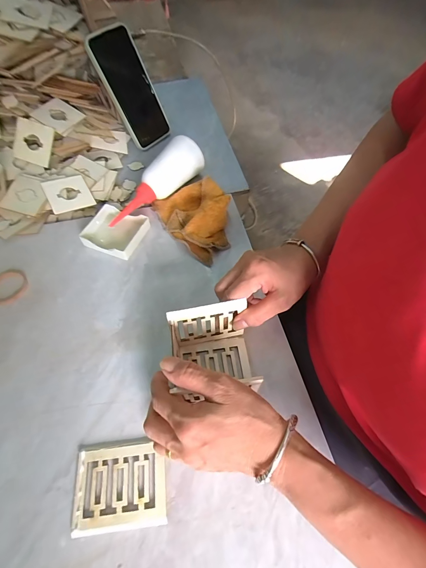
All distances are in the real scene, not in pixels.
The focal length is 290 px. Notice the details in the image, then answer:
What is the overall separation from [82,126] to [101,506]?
0.545 metres

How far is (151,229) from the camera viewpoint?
1.425 feet

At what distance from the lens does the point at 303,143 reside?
167.0 cm

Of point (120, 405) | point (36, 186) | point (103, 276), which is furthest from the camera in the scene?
point (36, 186)

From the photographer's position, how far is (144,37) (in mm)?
881

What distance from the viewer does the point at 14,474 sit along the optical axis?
275 mm

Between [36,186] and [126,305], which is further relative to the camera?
[36,186]

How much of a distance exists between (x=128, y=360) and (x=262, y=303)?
0.539 ft

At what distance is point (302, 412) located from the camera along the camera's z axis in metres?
0.297

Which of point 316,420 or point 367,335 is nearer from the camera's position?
point 367,335

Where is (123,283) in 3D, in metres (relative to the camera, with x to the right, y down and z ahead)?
(-0.118, 0.000, 0.387)

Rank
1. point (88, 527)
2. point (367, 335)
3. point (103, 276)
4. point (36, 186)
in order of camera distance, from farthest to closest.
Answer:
point (36, 186) → point (103, 276) → point (88, 527) → point (367, 335)

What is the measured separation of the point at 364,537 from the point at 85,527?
220 mm

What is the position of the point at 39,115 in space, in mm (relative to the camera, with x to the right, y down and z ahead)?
(-285, -277, 480)

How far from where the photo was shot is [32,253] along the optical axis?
0.418 metres

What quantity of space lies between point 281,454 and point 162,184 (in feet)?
1.265

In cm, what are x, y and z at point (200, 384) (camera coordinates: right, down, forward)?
(-1.0, 8.1, 23.5)

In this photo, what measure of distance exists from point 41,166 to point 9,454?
16.73 inches

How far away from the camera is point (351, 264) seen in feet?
0.758

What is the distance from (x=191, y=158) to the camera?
455 millimetres

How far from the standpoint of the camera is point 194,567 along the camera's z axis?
0.240 metres

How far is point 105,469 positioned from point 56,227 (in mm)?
345
